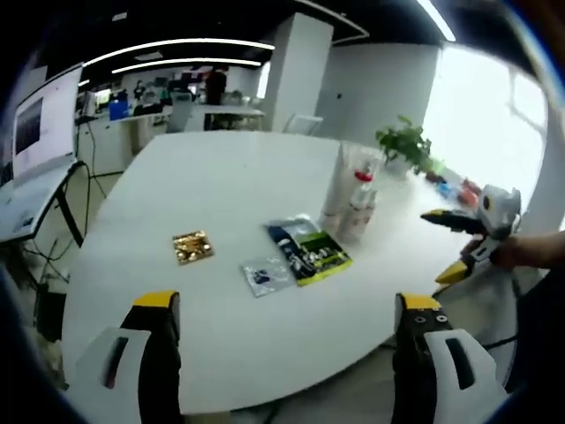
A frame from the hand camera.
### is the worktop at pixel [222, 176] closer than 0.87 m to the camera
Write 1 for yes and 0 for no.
1

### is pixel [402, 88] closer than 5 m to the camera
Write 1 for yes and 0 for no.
1

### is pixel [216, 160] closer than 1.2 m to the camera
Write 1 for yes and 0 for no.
1

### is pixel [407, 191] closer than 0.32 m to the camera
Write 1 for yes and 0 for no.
0

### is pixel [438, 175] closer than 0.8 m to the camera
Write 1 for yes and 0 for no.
0

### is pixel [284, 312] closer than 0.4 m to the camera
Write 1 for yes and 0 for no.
1

